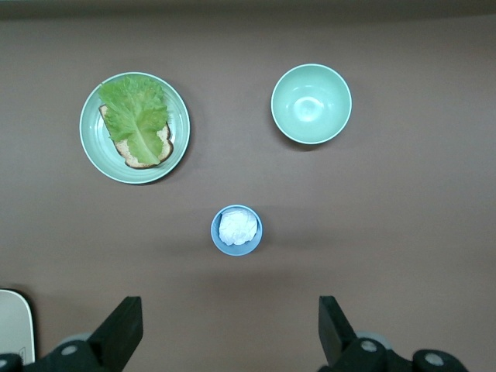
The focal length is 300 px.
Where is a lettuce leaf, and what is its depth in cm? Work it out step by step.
Location: (136, 115)
Opposite edges: (106, 126), (167, 114)
Apparent size = √((167 - 106)² + (126 - 114)²) = 62 px
Physical size ≈ 11.2 cm
Depth = focal length · physical size / apparent size = 300 · 11.2 / 62 = 54.2 cm
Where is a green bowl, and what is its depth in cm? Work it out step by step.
Location: (311, 102)
Opposite edges: (271, 103), (351, 103)
Apparent size = 351 - 271 = 80 px
Physical size ≈ 13.4 cm
Depth = focal length · physical size / apparent size = 300 · 13.4 / 80 = 50.2 cm
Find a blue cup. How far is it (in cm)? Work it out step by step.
Location: (242, 249)
Opposite edges: (211, 230), (262, 230)
Apparent size = 262 - 211 = 51 px
Physical size ≈ 8.9 cm
Depth = focal length · physical size / apparent size = 300 · 8.9 / 51 = 52.4 cm
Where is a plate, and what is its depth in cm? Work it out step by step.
Location: (98, 146)
Opposite edges: (80, 127), (189, 127)
Apparent size = 189 - 80 = 109 px
Physical size ≈ 19.9 cm
Depth = focal length · physical size / apparent size = 300 · 19.9 / 109 = 54.8 cm
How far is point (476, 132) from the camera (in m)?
0.550
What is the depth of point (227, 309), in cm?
56.9
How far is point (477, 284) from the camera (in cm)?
56.1
